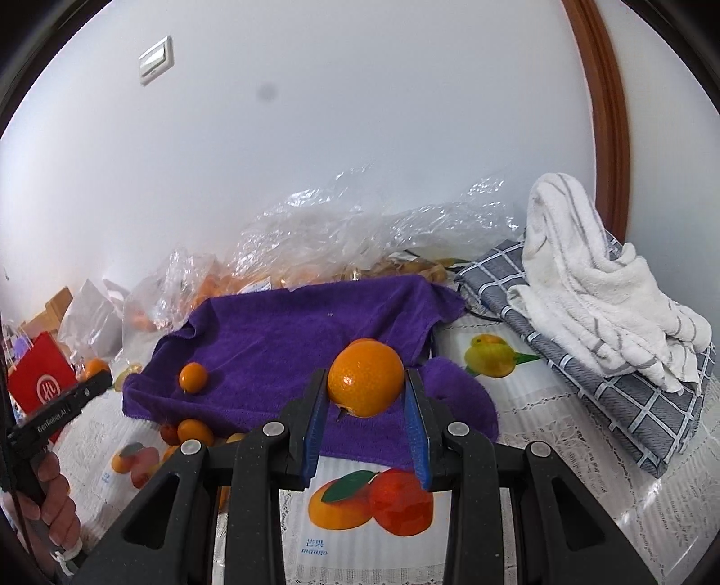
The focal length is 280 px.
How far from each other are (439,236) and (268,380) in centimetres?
25.5

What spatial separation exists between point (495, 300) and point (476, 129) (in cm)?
28.1

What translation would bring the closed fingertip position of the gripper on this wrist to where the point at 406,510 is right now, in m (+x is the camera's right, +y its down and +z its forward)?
(0.024, 0.095, 0.011)

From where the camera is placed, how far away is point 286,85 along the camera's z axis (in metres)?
0.318

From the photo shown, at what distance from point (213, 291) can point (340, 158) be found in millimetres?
290

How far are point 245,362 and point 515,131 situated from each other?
20.32 inches

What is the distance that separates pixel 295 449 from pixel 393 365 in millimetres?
51

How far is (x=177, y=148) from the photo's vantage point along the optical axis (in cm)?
36.2

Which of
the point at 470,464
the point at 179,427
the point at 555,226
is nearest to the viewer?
the point at 470,464

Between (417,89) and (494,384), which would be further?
(417,89)

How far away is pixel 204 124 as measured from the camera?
1.128 ft

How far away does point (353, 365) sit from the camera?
105mm

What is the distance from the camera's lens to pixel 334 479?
169 mm

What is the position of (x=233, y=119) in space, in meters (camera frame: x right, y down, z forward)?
(-0.219, -0.307, 0.344)

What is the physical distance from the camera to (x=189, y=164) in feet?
1.250

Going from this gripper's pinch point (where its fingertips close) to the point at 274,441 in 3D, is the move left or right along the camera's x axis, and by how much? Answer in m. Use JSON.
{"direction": "left", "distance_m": 0.028}

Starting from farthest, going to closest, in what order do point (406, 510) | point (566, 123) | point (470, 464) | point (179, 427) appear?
point (566, 123) > point (179, 427) > point (406, 510) > point (470, 464)

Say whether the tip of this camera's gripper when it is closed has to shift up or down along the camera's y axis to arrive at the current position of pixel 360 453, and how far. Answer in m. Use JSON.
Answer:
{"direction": "down", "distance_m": 0.068}

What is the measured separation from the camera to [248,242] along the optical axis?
1.391ft

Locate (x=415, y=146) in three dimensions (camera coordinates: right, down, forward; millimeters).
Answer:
(75, -241, 367)

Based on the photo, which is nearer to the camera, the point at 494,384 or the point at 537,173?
the point at 494,384

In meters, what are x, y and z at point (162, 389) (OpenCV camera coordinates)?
(-0.240, 0.099, 0.251)

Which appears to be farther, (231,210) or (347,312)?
(231,210)

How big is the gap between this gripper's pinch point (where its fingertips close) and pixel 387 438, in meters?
0.066

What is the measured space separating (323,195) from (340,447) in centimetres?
31.4

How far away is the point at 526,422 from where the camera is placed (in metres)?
0.176

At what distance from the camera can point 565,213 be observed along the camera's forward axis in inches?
8.54
